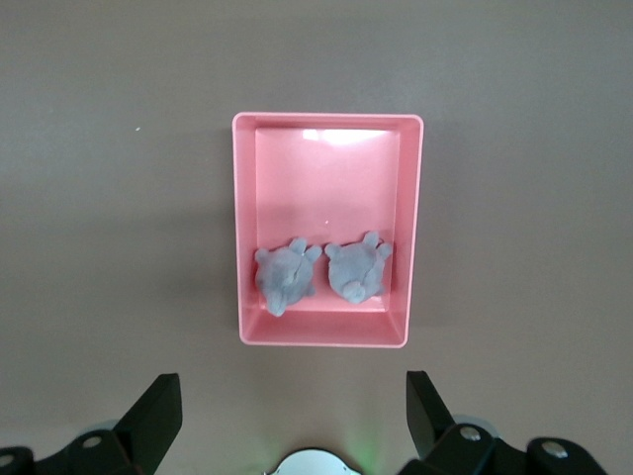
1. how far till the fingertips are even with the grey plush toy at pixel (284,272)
15.6 in forward.
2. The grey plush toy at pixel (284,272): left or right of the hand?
My answer: left.
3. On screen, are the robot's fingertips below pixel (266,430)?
No.
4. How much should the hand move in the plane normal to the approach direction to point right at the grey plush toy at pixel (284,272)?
The gripper should go 1.4 in left and 1.4 in down.
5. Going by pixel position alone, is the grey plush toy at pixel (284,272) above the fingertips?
Yes.
